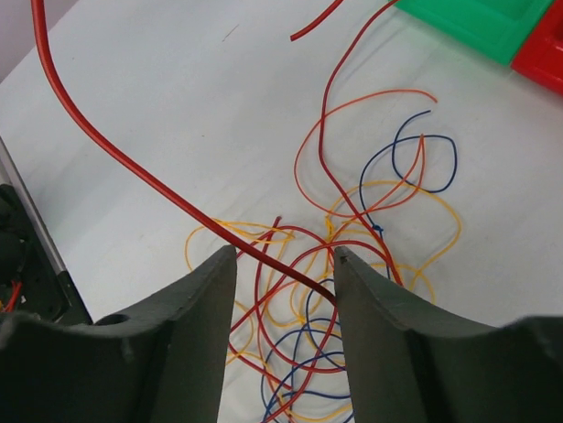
Depth estimate for pixel x=425, y=200, please.
[1] 29.5 centimetres
[2] 45.3 centimetres
=> 1
Which of pixel x=201, y=159 or pixel x=384, y=296 is the shorter distance from the camera?
[1] pixel x=201, y=159
[2] pixel x=384, y=296
=> 2
distance camera pixel x=492, y=27
[1] 48.1 centimetres
[2] 15.2 centimetres
[3] 85.7 centimetres
[4] 27.0 centimetres
=> 4
Length of the straight line joining pixel x=153, y=250 and pixel x=425, y=200?
[1] 26.9 centimetres
[2] 59.0 centimetres
=> 1
How far away does pixel x=324, y=34 sit from the point where this was shot?
[1] 20.6 centimetres
[2] 36.3 centimetres
=> 2
Depth reading at pixel x=153, y=250?
[1] 19.2 centimetres
[2] 37.3 centimetres
=> 2
camera to pixel x=188, y=65 distance pls
[1] 12.1 centimetres
[2] 41.4 centimetres
[3] 22.4 centimetres
=> 2
